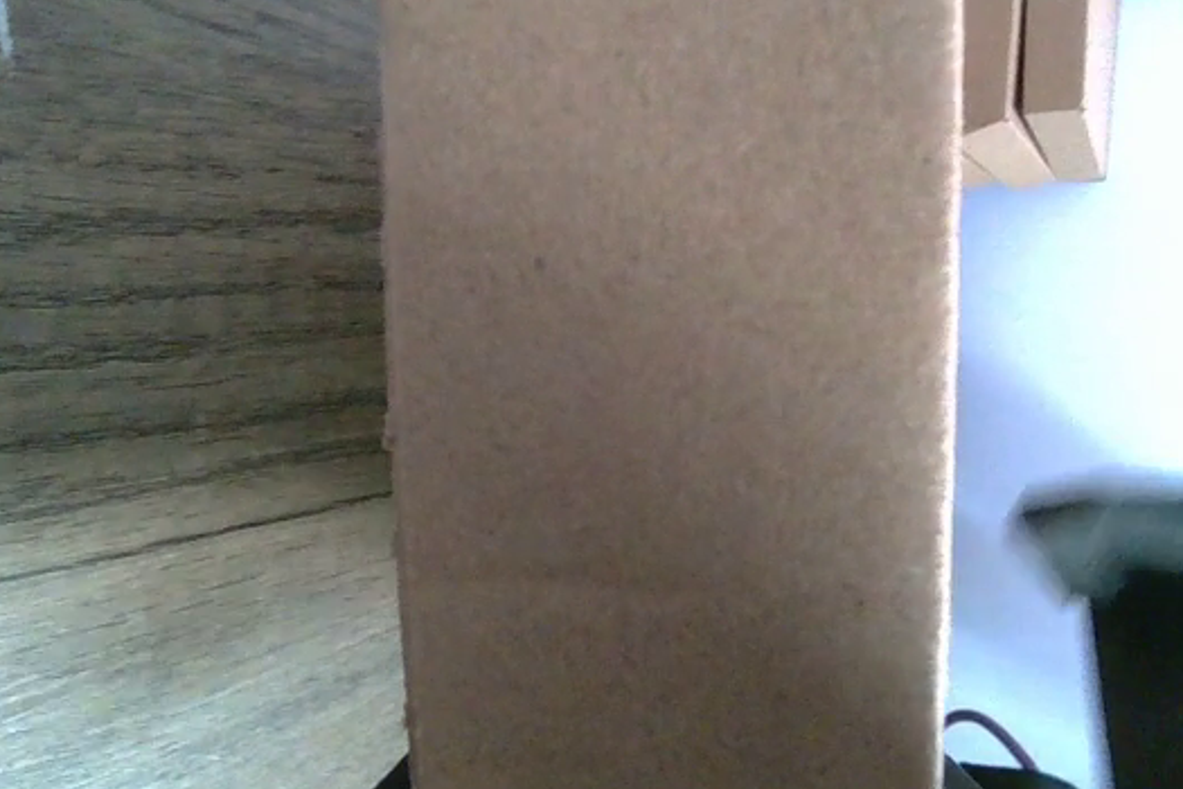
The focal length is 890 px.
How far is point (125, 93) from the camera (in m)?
0.140
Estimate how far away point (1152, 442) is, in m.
0.647
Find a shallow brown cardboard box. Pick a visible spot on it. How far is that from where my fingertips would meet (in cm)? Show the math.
Where the fingertips would meet: pixel (670, 719), depth ≈ 9.5 cm
Shallow brown cardboard box: pixel (672, 91), depth ≈ 4.7 cm
Ahead = object depth - fingertip depth = 4.7 - 9.5 = -4.8 cm
Right of the fingertips ≈ 0.0 cm
Down from the fingertips ≈ -5.1 cm
Distance = √(ahead² + right² + down²) = √((-4.8)² + 0.0² + (-5.1)²) = 7.0 cm
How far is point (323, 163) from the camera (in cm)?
17.4
